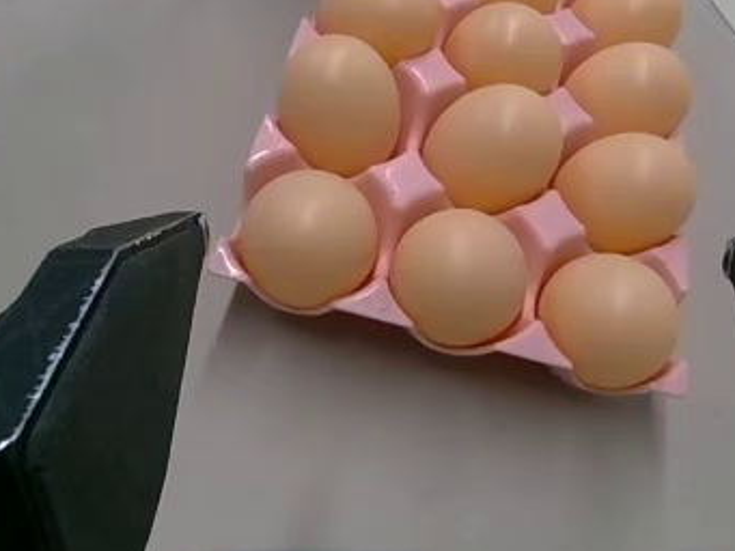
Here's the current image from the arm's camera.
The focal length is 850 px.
> Can you see whether the surface at 324,29 or the carton at 380,295 is farther from the camera?
The surface at 324,29.
> What's the depth of the surface at 264,257 in this frame?
22.6 centimetres.
> camera to the surface at 731,76 distance pls
36.5 centimetres.
> What depth would a depth sensor at the camera report for the surface at 593,291?
23.2 centimetres.
> Which sits in front relative to the camera, the surface at 82,278 or the surface at 527,220?
The surface at 82,278.
> How far does the surface at 371,311 lie from the point of view of this shot?
22.8 centimetres.
> Estimate the real-world distance between the surface at 731,76 and the carton at 380,295.
22.8 centimetres.
